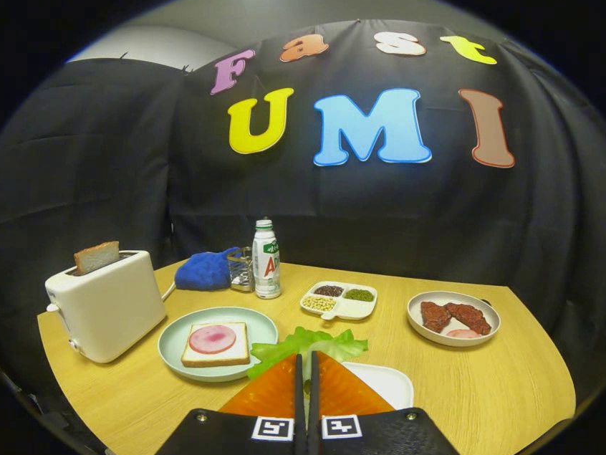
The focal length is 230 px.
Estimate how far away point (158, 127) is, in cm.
83.5
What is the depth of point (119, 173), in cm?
74.7
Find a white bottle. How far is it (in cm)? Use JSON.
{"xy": [266, 259], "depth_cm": 52.8}
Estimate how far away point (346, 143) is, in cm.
61.1
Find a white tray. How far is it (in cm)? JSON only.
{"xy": [391, 382], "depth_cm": 26.5}
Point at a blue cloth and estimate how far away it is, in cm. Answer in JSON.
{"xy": [205, 271], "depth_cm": 60.4}
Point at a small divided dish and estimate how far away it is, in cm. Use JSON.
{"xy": [339, 299], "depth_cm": 51.8}
